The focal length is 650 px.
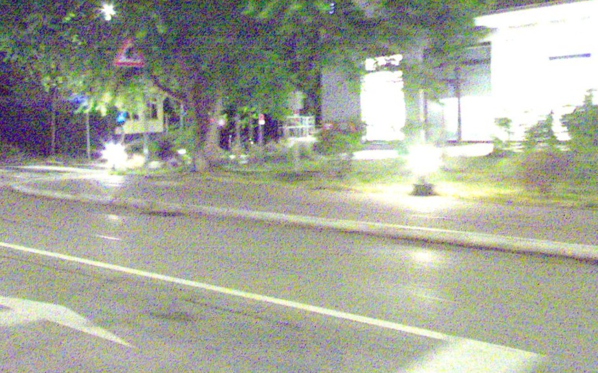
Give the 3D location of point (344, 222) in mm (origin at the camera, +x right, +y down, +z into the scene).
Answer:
(602, 455, 8806)

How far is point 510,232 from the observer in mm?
7829

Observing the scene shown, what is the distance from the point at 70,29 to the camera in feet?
56.3

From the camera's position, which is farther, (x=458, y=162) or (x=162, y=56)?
(x=458, y=162)

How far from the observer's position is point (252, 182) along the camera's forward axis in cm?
1329

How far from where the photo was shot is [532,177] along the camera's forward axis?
33.4 feet

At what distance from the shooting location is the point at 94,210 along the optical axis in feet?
36.4

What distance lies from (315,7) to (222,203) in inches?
141

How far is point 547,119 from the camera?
1255cm

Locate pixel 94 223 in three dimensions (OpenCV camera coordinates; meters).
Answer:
(-3.05, 0.54, 9.56)

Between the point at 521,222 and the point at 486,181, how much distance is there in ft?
14.3

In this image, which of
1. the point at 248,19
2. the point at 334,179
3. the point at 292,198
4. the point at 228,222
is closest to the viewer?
the point at 228,222

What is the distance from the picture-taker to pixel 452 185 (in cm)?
1206

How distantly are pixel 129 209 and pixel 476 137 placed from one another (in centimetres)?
1546

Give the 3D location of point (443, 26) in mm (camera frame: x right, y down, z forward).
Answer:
(2937, -3157, 13073)

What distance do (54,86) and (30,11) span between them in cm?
2009

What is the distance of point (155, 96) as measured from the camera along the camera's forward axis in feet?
56.9

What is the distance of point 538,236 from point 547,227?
47 cm

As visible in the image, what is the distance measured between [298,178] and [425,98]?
323 centimetres

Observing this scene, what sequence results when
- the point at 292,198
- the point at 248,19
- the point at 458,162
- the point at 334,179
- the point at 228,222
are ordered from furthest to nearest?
the point at 458,162 → the point at 334,179 → the point at 248,19 → the point at 292,198 → the point at 228,222

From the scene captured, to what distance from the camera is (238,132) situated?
61.9 ft

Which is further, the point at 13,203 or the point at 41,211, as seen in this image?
the point at 13,203

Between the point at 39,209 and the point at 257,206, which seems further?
the point at 39,209
